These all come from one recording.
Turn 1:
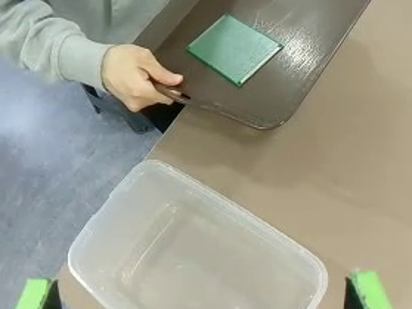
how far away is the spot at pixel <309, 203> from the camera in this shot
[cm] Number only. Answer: 77.6
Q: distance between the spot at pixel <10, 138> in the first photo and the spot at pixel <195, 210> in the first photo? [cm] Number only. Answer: 167.0
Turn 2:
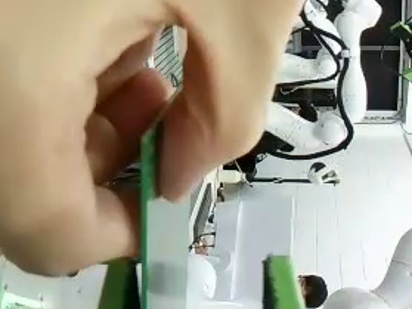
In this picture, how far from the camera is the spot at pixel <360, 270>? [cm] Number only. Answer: 367.5
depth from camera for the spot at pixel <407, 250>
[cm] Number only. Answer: 92.4
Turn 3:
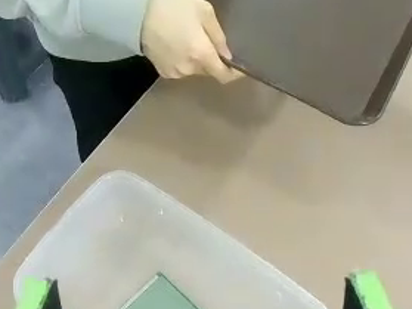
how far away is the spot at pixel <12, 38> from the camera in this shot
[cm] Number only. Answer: 159.2
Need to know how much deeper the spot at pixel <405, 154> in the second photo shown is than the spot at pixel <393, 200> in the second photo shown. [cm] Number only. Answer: 76.8
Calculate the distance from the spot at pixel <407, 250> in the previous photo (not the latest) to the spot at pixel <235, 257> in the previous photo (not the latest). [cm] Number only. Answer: 145.0
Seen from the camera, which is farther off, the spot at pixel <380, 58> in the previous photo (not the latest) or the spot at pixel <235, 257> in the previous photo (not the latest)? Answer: spot at pixel <380, 58> in the previous photo (not the latest)
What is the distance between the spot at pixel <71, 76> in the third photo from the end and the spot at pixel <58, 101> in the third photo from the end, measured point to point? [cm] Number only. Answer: 159.4
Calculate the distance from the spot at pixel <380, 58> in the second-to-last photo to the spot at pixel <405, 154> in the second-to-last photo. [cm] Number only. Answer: 118.2
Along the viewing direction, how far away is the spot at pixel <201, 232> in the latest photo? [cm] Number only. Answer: 61.8
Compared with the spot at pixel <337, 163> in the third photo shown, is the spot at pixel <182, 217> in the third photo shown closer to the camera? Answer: Yes.
